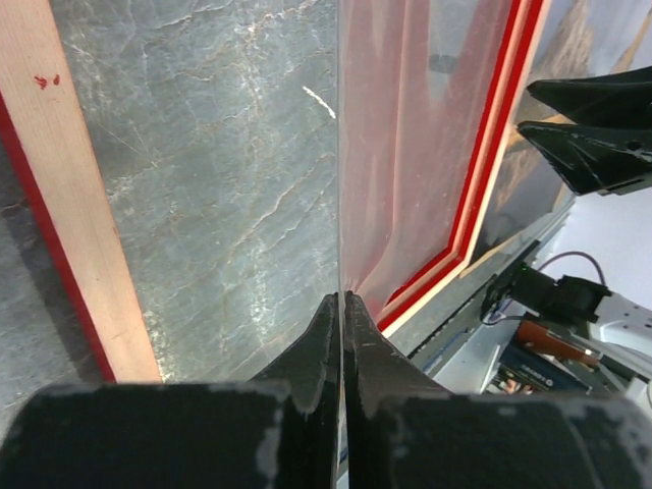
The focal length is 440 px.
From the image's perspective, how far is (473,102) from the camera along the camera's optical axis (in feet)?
1.067

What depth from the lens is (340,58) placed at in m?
0.205

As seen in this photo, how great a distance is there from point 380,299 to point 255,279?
15.1 cm

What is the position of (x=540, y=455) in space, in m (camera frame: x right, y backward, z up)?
(0.015, -0.030, -0.015)

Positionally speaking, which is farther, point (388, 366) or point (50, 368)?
point (50, 368)

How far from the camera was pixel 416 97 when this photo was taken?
26.4cm

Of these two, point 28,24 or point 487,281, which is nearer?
point 28,24

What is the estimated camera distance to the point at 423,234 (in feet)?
1.204

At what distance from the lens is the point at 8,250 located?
0.458 ft

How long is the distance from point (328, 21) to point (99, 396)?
0.190m

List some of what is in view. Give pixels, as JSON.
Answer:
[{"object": "clear pane", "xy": [338, 153]}]

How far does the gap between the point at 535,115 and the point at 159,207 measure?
374 mm

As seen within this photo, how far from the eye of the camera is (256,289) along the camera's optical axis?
24.0 centimetres

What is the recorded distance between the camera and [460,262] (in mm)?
416

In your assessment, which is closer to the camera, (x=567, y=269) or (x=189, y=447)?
(x=189, y=447)

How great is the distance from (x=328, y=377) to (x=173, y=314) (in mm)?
141

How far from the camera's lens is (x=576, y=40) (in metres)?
0.403

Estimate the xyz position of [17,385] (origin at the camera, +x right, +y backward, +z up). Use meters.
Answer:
(-0.111, -0.163, -0.051)
